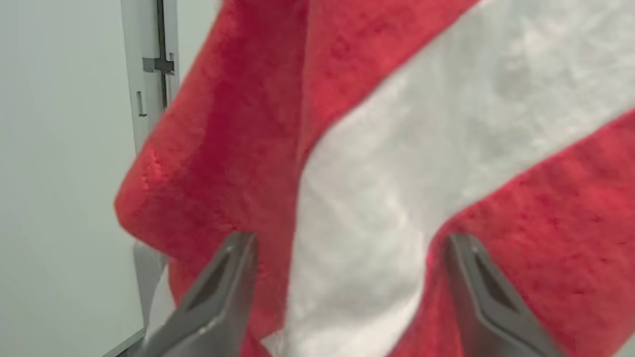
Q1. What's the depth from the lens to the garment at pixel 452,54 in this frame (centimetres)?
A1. 10.4 cm.

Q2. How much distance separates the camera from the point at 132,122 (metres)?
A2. 0.688 m.

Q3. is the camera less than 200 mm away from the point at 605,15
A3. Yes.

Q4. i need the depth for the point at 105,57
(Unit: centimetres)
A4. 62.7 cm.

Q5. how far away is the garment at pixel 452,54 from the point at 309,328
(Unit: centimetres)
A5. 6.8 cm.

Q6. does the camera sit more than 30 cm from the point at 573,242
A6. No.

